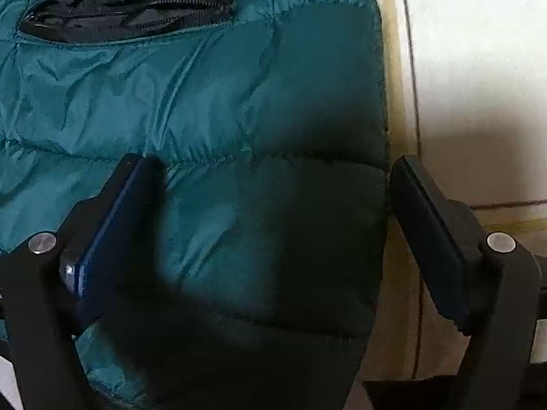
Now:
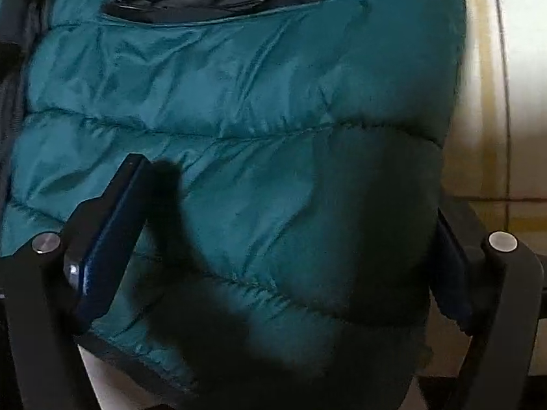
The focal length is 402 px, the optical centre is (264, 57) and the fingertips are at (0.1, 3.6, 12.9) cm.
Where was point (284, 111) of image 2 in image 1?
[205, 137]
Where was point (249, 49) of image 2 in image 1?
[165, 72]
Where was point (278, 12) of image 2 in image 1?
[189, 32]
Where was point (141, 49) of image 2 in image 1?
[54, 69]
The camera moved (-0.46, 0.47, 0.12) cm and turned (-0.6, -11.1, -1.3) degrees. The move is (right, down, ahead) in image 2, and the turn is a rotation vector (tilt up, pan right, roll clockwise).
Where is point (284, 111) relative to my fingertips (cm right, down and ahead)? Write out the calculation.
Same point in image 1: (205, 137)
Lens distortion: too large to triangulate
Depth by eye ≈ 11.2 cm
Right of the camera = (x − centre x) × depth ÷ focal length = (284 − 264) × 11.2 ÷ 402 = 0.6 cm
Down from the camera = (y − centre y) × depth ÷ focal length = (111 − 57) × 11.2 ÷ 402 = 1.5 cm
From the fingertips = (right, down, depth) − fingertips = (0.6, 1.5, 11.2) − (0.1, 3.6, 12.9) = (0.5, -2.1, -1.7) cm
Between the fingers? no
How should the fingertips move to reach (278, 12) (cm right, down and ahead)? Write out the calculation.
Same point in image 1: (189, 32)
Lens distortion: small
Corrected for the turn = (189, 32) rotated by (0.6, 11.1, 1.3) degrees = (268, 27)
Parallax in y = 27 − 12 = 15 px
Pixels from centre = 27 − 57 = -30 px
Depth = (focal length × move down − pixels from centre × move ahead) ÷ parallax = (402 × 0.47 − (-30) × 0.12) ÷ 15 = (188.94 − (-3.6)) ÷ 15 = 192.54 ÷ 15 = 12.8 cm
Right of the camera = (x − centre x) × depth ÷ focal length = (278 − 264) × 12.8 ÷ 402 = 0.4 cm
Down from the camera = (y − centre y) × depth ÷ focal length = (12 − 57) × 12.8 ÷ 402 = -1.4 cm
From the fingertips = (right, down, depth) − fingertips = (0.4, -1.4, 12.8) − (0.1, 3.6, 12.9) = (0.3, -5.0, -0.1) cm
Between the fingers? no
